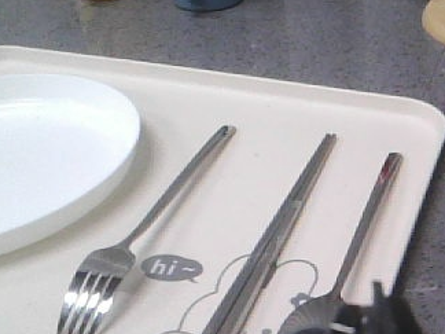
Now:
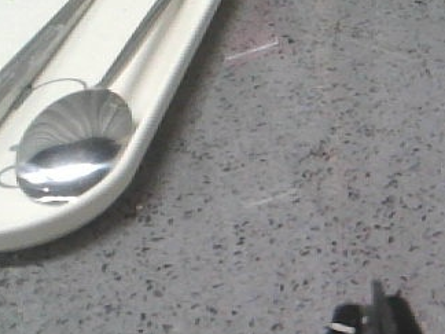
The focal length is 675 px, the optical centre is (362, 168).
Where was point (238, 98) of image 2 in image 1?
[438, 310]
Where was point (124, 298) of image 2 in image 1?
out of view
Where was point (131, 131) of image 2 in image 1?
out of view
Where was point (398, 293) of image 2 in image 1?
out of view
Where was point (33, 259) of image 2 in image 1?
out of view
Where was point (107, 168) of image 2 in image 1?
out of view
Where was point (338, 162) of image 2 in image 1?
out of view
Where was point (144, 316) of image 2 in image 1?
out of view
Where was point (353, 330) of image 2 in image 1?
on the gripper
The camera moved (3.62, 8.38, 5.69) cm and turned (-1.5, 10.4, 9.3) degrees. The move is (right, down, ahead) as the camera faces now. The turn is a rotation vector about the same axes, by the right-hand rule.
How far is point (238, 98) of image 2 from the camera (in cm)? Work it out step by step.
In image 1: (438, 310)
Lens distortion: small
Without the rotation = (438, 310) rotated by (1.5, -10.4, -9.3) degrees = (336, 287)
Disparity in y = 287 - 98 = 189 px
Pixels from centre = 287 - 168 = 119 px
Depth = (focal length × move down - pixels from centre × move ahead) / disparity = (675 × 8.38 - 119 × 5.69) / 189 = (5656.5 - 677.11) / 189 = 4979.39 / 189 = 26.3 cm
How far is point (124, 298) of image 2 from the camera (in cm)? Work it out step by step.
In image 1: out of view, so can't triangulate
Depth by eye ≈ 18.2 cm
